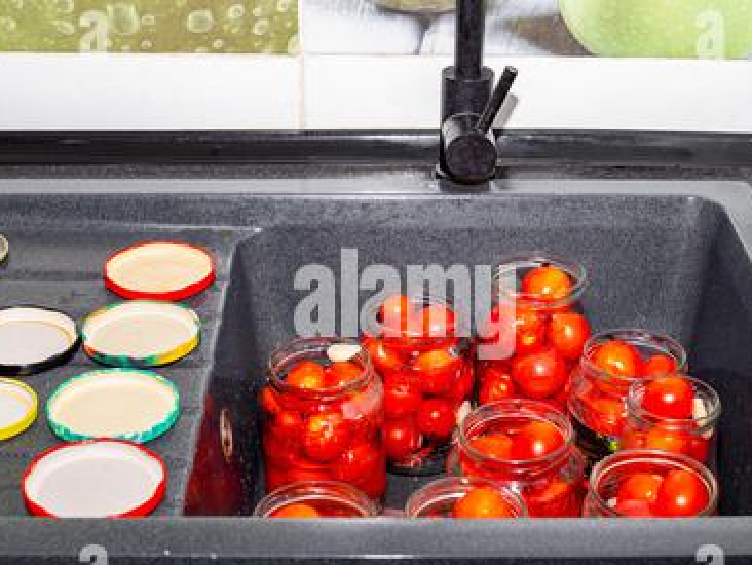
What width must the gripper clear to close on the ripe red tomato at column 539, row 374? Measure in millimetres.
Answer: Roughly 43 millimetres.
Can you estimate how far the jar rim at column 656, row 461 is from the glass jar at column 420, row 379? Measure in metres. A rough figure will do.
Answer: About 0.24 metres.
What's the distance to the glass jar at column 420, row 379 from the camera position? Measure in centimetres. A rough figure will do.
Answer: 152 centimetres or so.
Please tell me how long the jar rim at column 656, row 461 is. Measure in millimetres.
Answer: 88 millimetres or so.
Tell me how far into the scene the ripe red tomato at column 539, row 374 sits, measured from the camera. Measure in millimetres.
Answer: Maybe 1512 millimetres.
